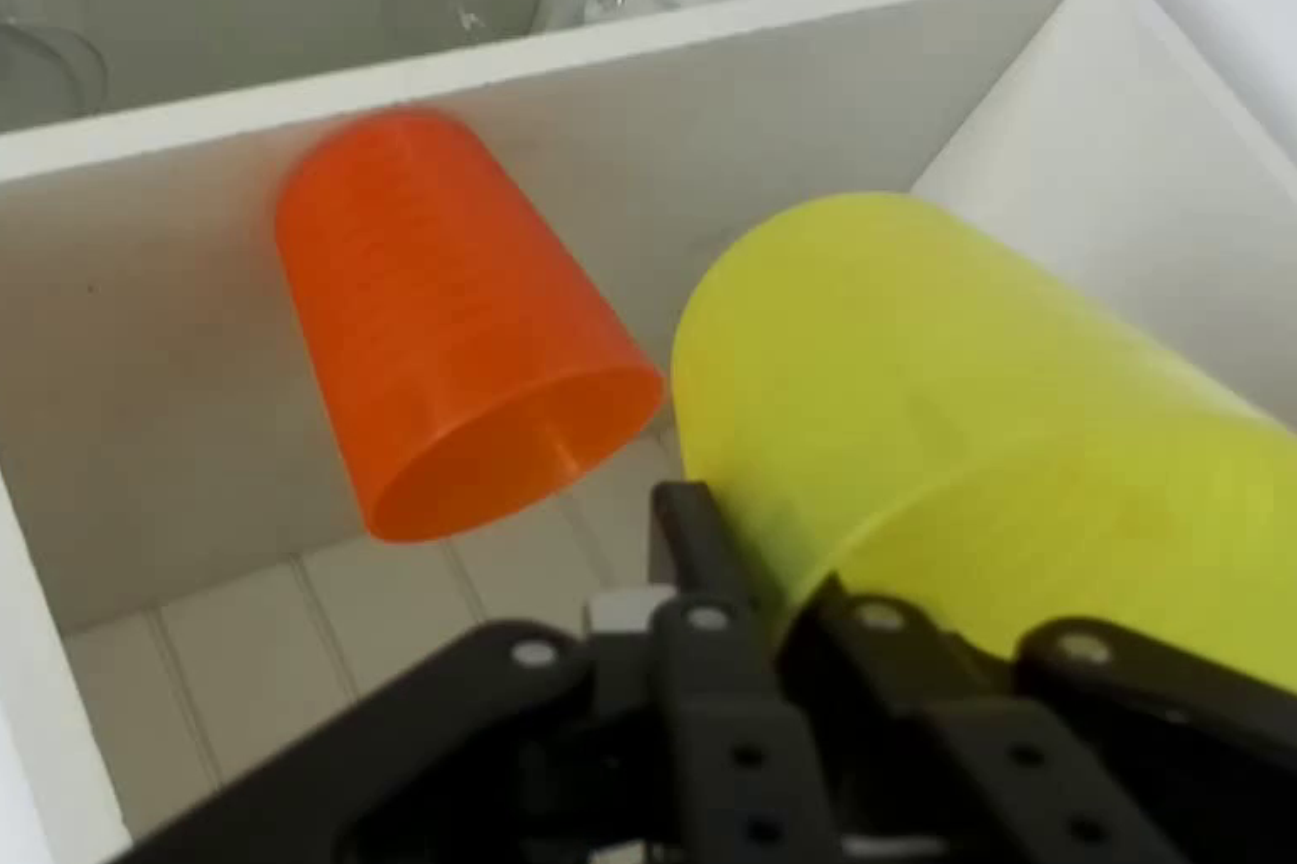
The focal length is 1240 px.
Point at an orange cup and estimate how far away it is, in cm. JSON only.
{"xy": [480, 364], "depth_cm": 25.1}
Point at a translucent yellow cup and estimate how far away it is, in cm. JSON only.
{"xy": [959, 448], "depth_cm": 13.8}
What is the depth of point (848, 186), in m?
0.440
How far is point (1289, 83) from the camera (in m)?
0.390
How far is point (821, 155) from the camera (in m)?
0.409
